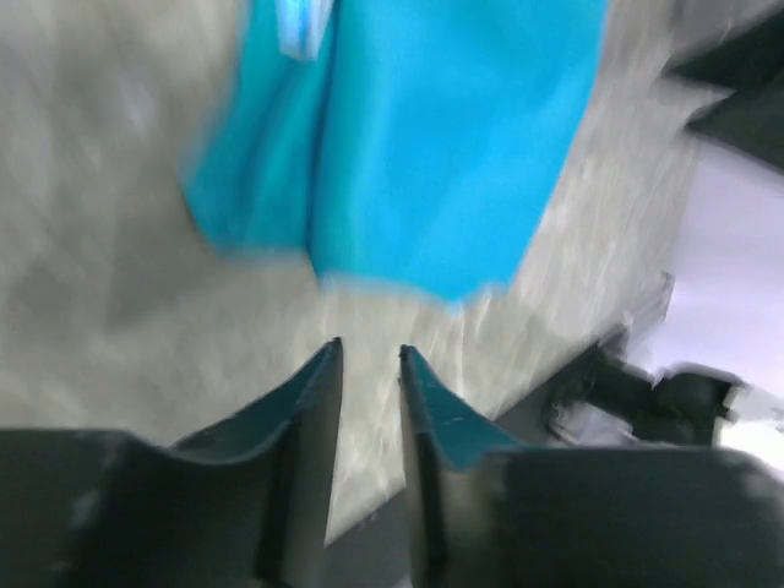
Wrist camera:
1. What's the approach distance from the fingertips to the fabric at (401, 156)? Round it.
roughly 9 cm
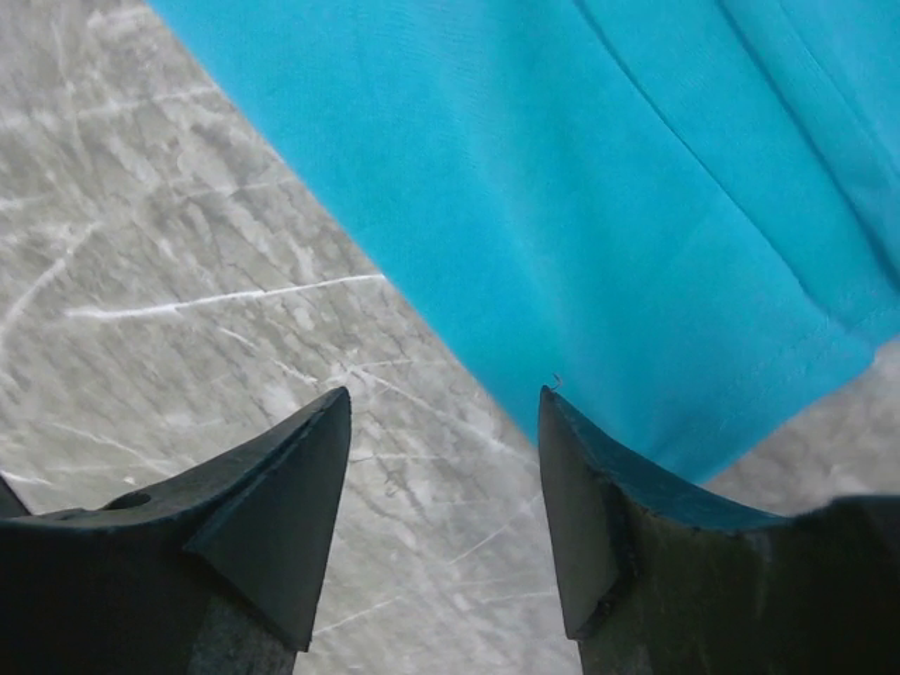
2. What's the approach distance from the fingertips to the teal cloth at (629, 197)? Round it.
roughly 6 cm
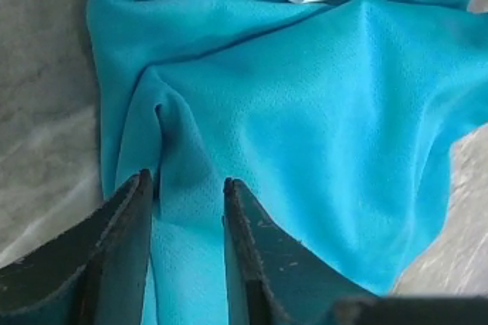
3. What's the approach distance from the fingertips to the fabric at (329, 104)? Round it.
roughly 5 cm
